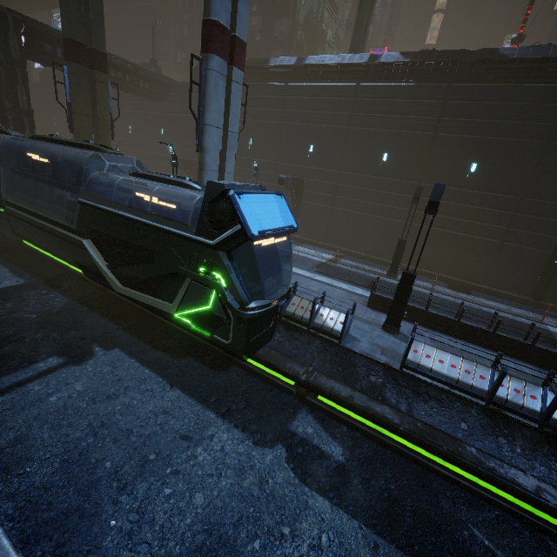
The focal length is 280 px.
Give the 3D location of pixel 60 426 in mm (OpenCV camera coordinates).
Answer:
(-5119, 3484, 6539)

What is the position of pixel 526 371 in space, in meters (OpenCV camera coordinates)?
(8.76, 3.27, 9.82)

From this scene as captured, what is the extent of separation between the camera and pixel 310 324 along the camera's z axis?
10.0 meters

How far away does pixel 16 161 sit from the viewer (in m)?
13.2

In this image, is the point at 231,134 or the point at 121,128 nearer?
the point at 231,134

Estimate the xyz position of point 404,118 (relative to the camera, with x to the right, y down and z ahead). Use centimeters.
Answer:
(871, -1107, 1930)

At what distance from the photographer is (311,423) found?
770 centimetres

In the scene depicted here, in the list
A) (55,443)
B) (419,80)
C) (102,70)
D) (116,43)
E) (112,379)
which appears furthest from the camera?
(116,43)

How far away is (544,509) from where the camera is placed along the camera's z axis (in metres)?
6.08

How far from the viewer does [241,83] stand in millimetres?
12797

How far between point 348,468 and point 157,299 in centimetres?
748

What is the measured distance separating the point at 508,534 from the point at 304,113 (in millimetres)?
25312

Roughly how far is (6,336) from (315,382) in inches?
397

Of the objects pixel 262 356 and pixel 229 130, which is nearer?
pixel 262 356

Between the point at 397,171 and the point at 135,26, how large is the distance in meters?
51.1

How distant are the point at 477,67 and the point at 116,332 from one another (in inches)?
967

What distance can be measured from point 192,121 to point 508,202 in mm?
27975

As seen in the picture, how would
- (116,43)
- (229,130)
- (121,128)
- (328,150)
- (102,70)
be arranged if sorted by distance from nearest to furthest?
(229,130), (102,70), (328,150), (121,128), (116,43)

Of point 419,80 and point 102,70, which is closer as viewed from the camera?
point 102,70

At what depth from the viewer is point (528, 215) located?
17.3 m

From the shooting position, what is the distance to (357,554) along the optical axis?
16.8 feet

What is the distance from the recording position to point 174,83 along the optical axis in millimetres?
28375

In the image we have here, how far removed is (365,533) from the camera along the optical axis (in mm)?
5453
